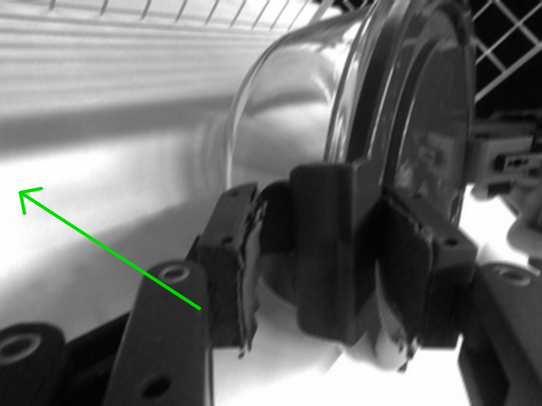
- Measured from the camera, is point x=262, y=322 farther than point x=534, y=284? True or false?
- true
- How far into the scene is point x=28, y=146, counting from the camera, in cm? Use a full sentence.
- From the lens, point x=28, y=146 is about 13.8 centimetres away.
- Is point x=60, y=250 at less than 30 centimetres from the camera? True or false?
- true
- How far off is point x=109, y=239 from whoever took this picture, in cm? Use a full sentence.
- The camera is separated from point x=109, y=239 by 13.7 centimetres.
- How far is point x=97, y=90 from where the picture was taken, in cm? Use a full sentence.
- Point x=97, y=90 has a depth from the camera of 17.0 centimetres.
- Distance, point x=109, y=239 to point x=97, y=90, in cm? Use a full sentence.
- The real-world distance between point x=109, y=239 and point x=97, y=90 is approximately 7.5 centimetres.
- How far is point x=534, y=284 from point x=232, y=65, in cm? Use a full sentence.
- Between point x=534, y=284 and point x=232, y=65, the distance is 22.3 centimetres.
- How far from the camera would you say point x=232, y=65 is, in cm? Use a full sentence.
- The depth of point x=232, y=65 is 24.6 centimetres.
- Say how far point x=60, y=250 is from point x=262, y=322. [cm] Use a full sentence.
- The Euclidean distance from point x=60, y=250 to point x=262, y=322 measures 8.8 centimetres.
